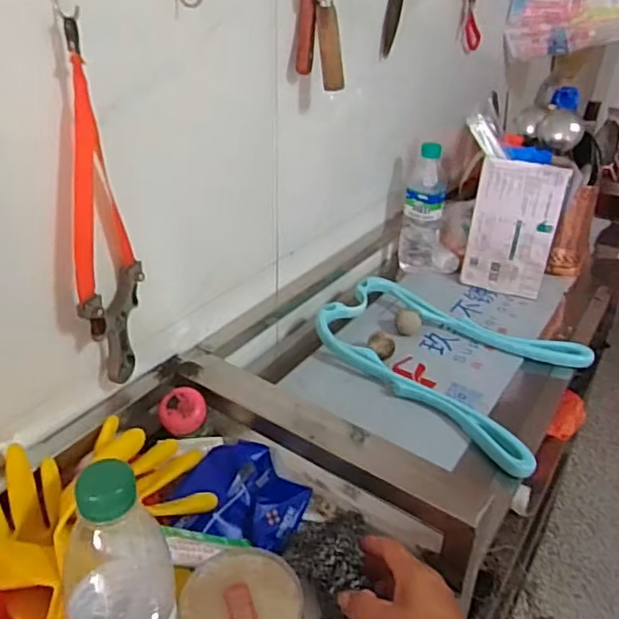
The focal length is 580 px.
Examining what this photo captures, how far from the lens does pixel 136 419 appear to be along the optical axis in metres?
0.618

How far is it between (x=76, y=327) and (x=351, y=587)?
0.322 m

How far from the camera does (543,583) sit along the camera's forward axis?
155.0cm

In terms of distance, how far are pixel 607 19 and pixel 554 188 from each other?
475mm

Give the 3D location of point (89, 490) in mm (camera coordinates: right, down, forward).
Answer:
(-119, 97, 322)

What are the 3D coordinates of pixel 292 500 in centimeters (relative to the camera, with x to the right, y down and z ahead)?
(-1.5, 17.7, 55.4)

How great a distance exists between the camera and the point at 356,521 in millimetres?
523

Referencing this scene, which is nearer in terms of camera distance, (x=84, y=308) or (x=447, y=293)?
(x=84, y=308)

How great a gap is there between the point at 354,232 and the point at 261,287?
22.0cm

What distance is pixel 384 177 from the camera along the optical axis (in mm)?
947

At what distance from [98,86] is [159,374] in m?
0.293

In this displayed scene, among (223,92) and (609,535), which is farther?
(609,535)

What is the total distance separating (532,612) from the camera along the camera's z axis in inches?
59.05

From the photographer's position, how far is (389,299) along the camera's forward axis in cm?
92.2

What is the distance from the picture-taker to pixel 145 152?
0.538m

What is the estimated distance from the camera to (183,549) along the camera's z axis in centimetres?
47.2

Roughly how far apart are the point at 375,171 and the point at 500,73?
46.2 cm

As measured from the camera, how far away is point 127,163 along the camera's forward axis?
524mm

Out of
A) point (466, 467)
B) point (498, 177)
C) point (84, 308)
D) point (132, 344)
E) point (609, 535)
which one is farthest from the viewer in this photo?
point (609, 535)

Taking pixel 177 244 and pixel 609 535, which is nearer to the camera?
pixel 177 244

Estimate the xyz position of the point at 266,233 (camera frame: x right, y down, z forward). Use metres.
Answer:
(-0.054, -0.095, 0.724)

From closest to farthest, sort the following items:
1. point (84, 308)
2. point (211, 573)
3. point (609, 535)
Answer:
point (211, 573) < point (84, 308) < point (609, 535)

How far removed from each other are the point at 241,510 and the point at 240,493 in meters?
0.014
